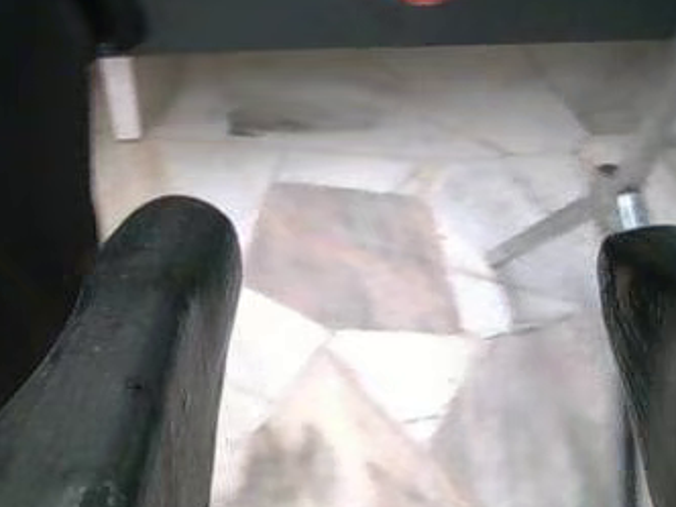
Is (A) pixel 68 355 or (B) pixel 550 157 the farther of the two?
(B) pixel 550 157

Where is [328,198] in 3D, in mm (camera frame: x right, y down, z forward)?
(-11, -77, 1170)

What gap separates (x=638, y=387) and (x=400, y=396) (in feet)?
2.870

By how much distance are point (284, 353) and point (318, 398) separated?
0.073 m

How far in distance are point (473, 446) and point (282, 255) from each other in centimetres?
35.1

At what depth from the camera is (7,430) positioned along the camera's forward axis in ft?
0.209

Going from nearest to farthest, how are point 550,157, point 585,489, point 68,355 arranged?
1. point 68,355
2. point 585,489
3. point 550,157

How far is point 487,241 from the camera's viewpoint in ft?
3.671

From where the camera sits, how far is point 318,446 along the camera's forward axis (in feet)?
2.999

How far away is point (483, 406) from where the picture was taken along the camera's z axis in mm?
949

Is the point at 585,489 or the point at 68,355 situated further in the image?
the point at 585,489

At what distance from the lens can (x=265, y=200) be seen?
3.820 ft

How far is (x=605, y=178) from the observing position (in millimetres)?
751

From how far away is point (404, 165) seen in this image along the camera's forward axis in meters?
1.221

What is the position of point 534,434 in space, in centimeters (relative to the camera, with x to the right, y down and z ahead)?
(21.8, 19.9, 92.6)

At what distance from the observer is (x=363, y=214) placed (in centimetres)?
114.8

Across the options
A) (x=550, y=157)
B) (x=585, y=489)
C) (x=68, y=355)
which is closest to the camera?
(x=68, y=355)

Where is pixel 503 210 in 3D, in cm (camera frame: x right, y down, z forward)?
(23.3, -6.0, 115.9)

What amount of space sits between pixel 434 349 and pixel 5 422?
951mm

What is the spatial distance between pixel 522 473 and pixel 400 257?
324 millimetres

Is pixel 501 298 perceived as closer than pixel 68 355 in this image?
No

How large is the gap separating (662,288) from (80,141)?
0.609m

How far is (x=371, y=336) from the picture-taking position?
101.0cm
